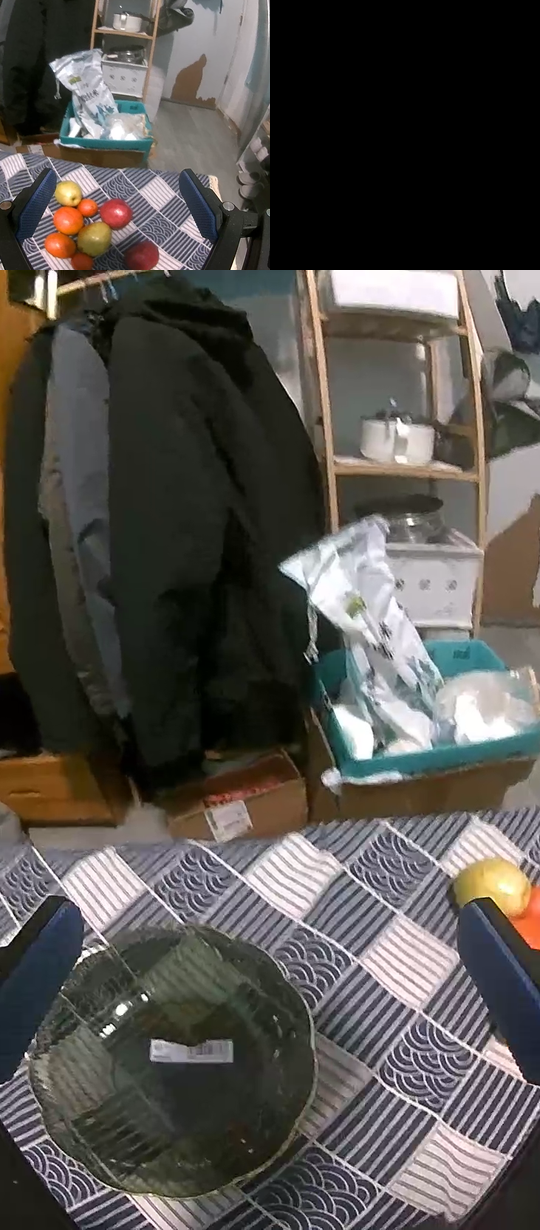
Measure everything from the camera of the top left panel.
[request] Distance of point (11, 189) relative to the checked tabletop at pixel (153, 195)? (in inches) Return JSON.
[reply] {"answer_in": 14.6}
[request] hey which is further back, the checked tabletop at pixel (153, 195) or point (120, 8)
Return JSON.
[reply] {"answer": "point (120, 8)"}
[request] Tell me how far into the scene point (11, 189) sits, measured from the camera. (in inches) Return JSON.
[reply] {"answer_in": 12.9}
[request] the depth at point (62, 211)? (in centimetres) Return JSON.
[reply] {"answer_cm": 30.6}
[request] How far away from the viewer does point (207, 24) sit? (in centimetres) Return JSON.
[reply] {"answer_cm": 124.3}
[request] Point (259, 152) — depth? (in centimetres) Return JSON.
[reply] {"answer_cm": 90.6}
